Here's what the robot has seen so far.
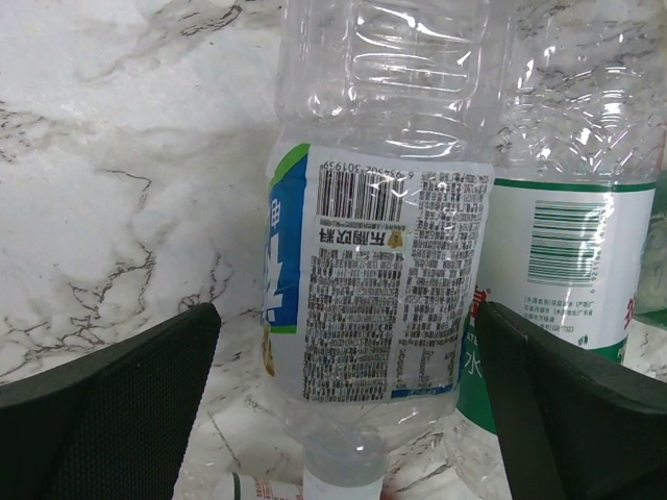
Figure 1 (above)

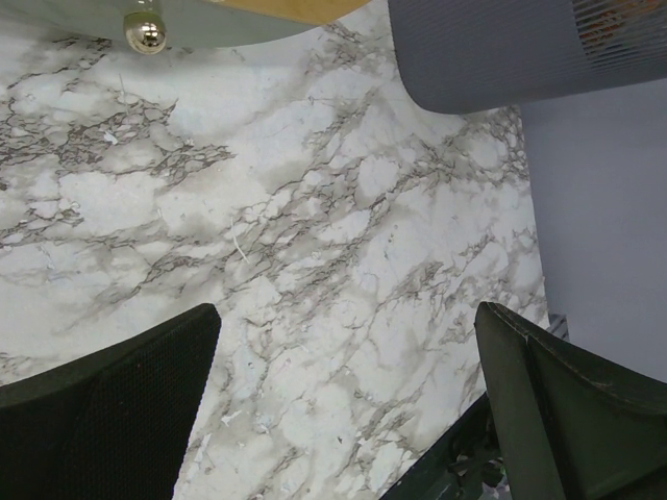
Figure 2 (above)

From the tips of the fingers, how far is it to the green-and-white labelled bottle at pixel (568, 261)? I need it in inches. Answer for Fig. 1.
2.8 inches
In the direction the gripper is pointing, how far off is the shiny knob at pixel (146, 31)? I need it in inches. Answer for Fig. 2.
7.1 inches
